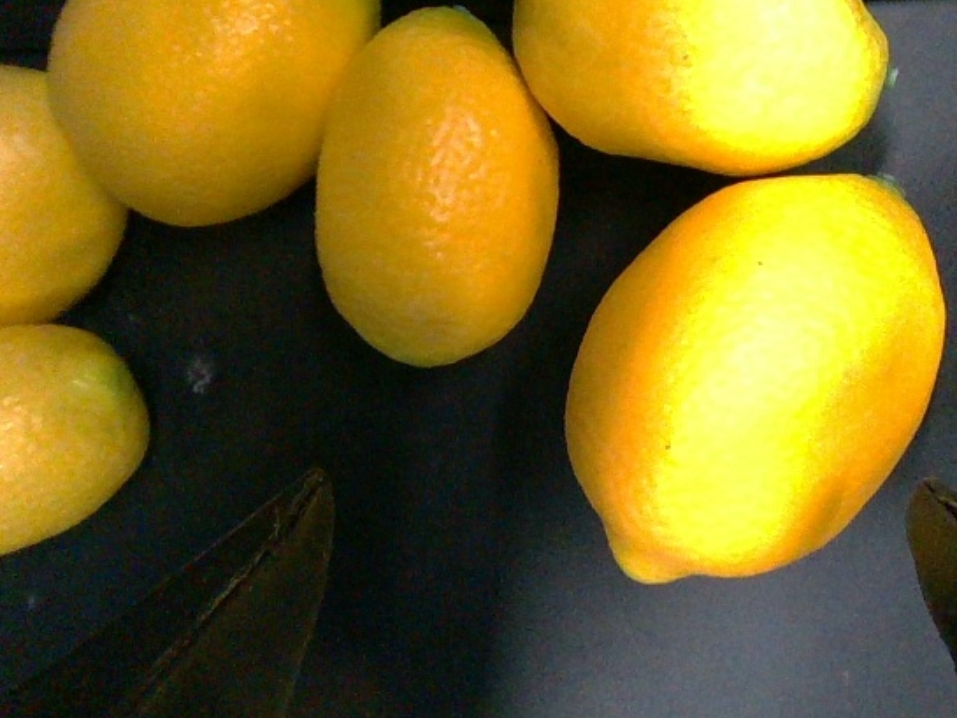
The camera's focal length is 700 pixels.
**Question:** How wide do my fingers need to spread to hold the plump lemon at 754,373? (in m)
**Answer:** 0.070 m.

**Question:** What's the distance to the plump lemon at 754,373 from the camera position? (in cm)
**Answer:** 11.6 cm.

